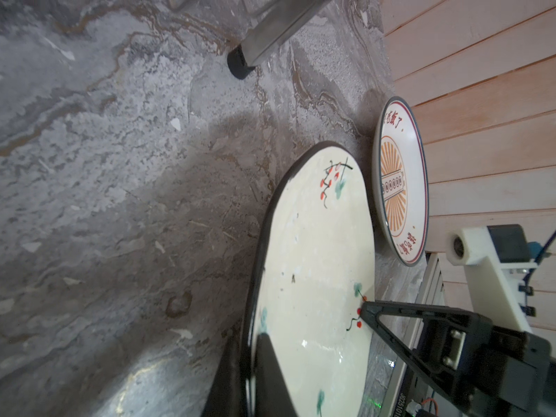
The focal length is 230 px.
### The point at column 510, row 255 — depth? No need to be exact. Reply in plain English.
210mm.

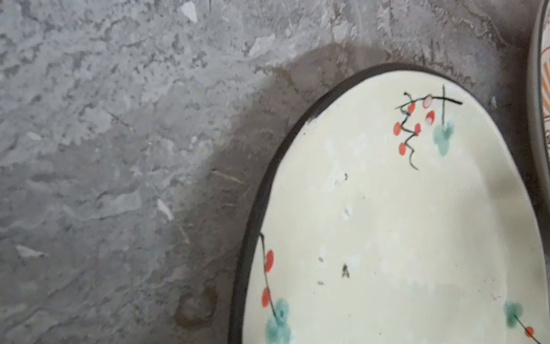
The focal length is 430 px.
### The point at column 540, row 330 — depth? No need to be exact. Reply in plain English.
222mm.

